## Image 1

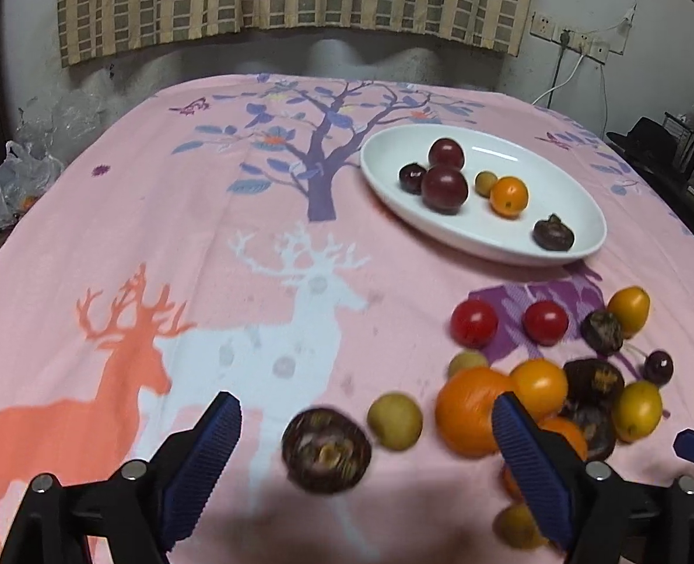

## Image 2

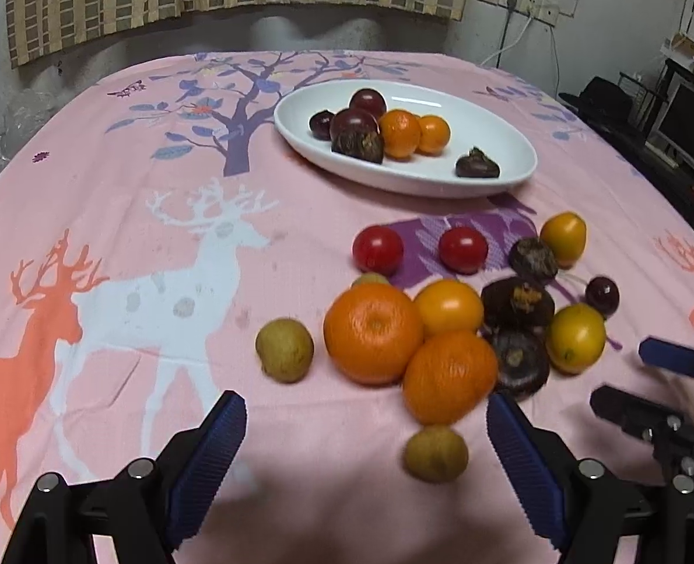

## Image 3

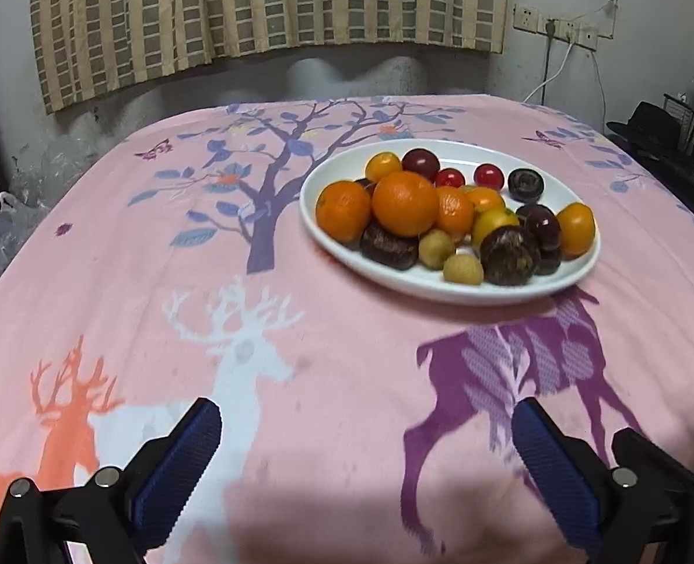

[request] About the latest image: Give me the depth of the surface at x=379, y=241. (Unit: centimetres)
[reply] 23.9 cm
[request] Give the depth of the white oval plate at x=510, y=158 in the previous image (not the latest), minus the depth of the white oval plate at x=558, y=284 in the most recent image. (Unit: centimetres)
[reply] 13.1 cm
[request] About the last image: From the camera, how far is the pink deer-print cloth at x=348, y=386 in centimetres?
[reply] 19.0 cm
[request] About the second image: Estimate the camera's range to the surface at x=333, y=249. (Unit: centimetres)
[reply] 22.7 cm
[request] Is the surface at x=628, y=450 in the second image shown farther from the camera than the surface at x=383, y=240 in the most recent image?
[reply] no
